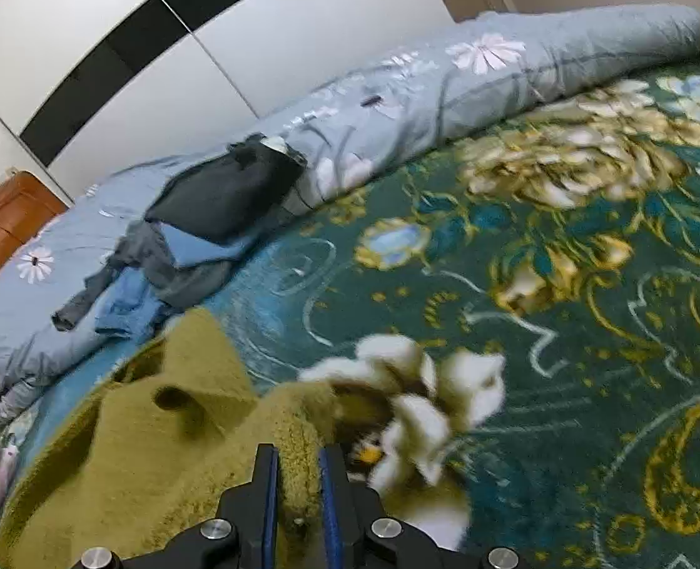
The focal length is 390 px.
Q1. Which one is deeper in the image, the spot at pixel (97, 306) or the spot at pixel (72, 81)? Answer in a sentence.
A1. The spot at pixel (72, 81) is farther.

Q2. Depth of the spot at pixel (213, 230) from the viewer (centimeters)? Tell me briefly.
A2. About 46.7 cm.

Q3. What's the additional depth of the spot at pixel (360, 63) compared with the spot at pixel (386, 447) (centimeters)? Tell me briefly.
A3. by 133.7 cm

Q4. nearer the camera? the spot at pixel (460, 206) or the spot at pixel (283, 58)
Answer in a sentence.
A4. Pretty sure it's the spot at pixel (460, 206).

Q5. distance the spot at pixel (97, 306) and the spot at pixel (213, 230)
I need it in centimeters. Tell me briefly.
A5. About 33.9 cm, straight-line.

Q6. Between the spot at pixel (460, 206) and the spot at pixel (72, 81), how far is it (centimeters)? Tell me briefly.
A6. About 197.7 cm apart.

